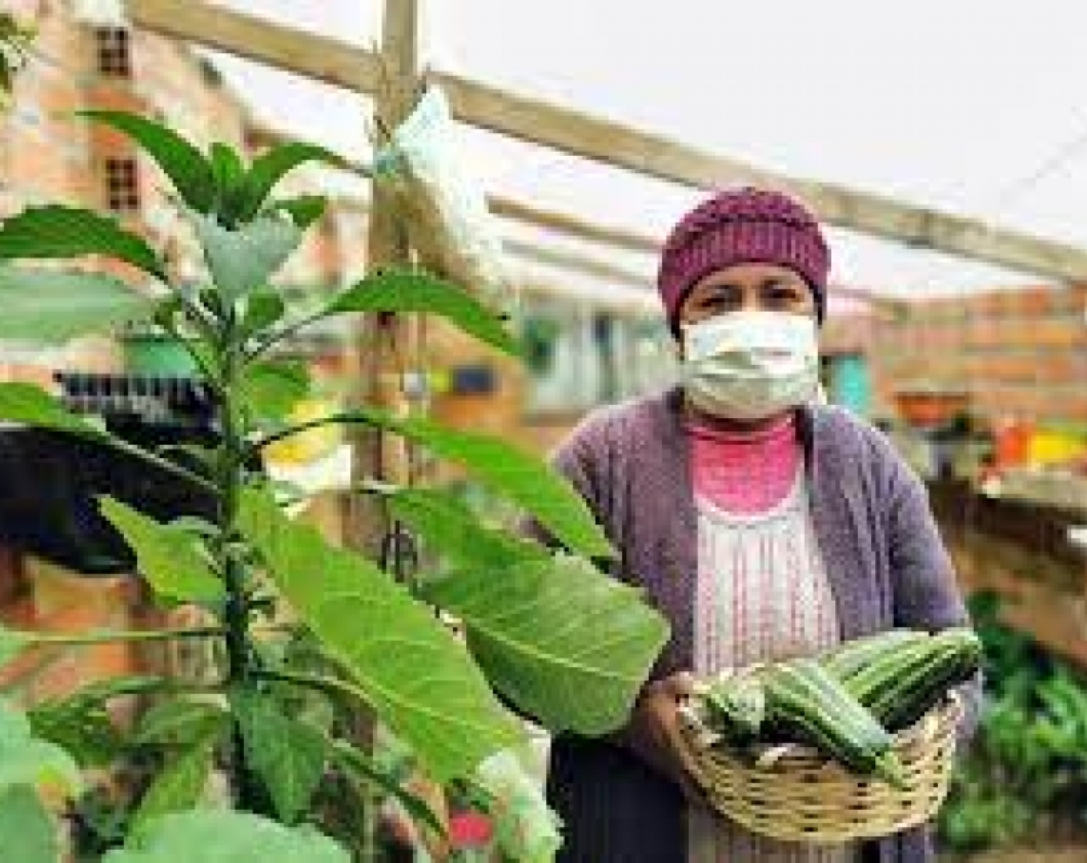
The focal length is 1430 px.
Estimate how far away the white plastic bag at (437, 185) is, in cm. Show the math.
Edge pixels: (420, 94), (508, 315)
Real size: about 22.7 cm
Size in pixels = sqrt((508 - 420)^2 + (315 - 94)^2) = 238 px
Depth = focal length * real size / size in pixels = 1430 * 22.7 / 238 = 136.4 cm
